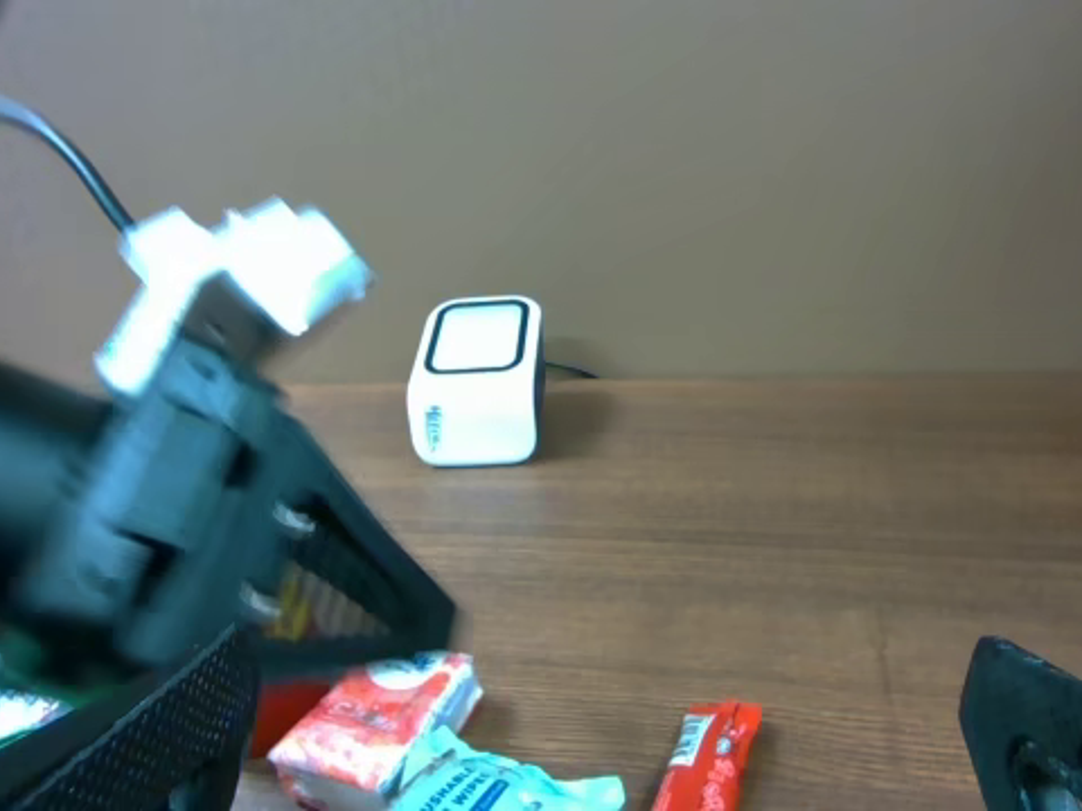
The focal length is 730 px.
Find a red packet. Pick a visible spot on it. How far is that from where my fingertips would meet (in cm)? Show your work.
Where the fingertips would meet: at (609, 671), depth ≈ 9.5 cm
Red packet: at (704, 767), depth ≈ 27.2 cm
Ahead = object depth − fingertip depth = 27.2 − 9.5 = 17.7 cm
Right of the fingertips ≈ 3.5 cm
Down from the fingertips ≈ 10.1 cm
Total distance = √(ahead² + right² + down²) = √(17.7² + 3.5² + 10.1²) = 20.7 cm
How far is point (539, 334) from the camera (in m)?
0.54
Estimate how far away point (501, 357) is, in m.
0.52
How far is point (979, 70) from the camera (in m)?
0.49
